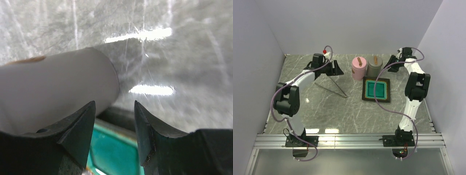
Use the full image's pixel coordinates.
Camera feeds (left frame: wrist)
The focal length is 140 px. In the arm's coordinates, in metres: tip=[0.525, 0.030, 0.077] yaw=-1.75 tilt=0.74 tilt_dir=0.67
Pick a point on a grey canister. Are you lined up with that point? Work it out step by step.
Grey canister: pixel (55, 90)
Spot straight below the gripper: (140, 86)
Error right in the picture ≈ -0.046 m
Error up in the picture ≈ 0.016 m (as if seen from straight overhead; perspective puts the point's pixel below the landing spot)
Picture right, in the arm's axes = (cos(yaw), sin(yaw)) = (cos(-1.75), sin(-1.75)) = (-0.178, -0.984)
Picture up, in the arm's axes = (-sin(yaw), cos(yaw)) = (0.984, -0.178)
Move = error right * picture right + error up * picture up = -0.046 * (-0.178, -0.984) + 0.016 * (0.984, -0.178) = (0.024, 0.042) m
Target = tip + move = (0.525, 0.030) + (0.024, 0.042) = (0.549, 0.072) m
Distance to move = sqrt(0.024^2 + 0.042^2) = 0.048 m
Lined up (within 0.02 m)? 0.048 >= 0.02, so no
